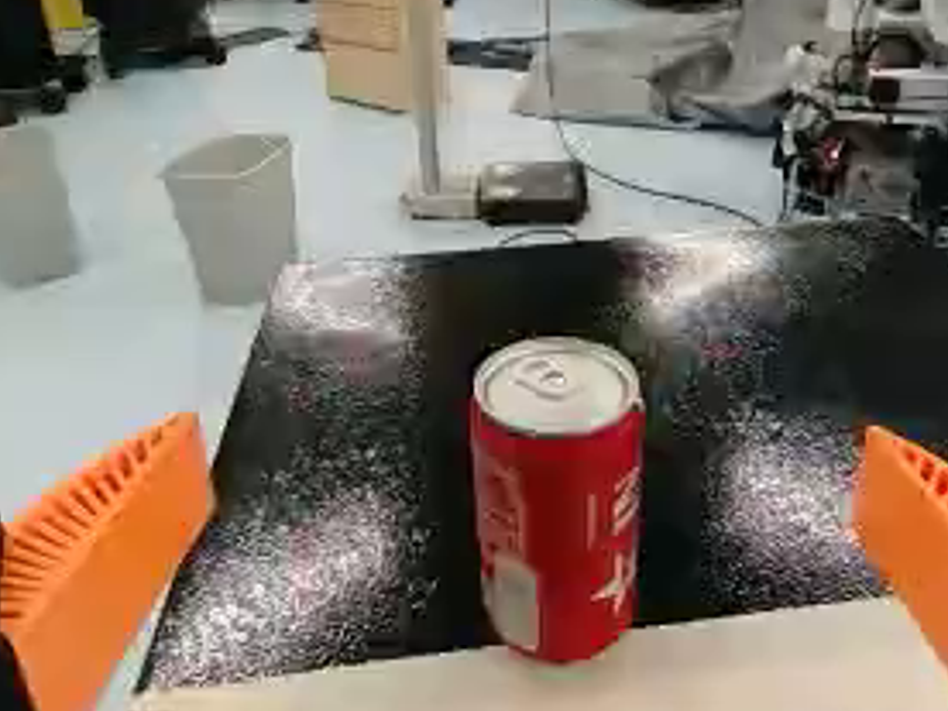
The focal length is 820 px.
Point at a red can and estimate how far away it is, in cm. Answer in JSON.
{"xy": [558, 424], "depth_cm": 26.1}
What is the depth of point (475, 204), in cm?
264.2
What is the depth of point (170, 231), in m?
2.65
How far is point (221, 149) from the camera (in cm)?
222.7
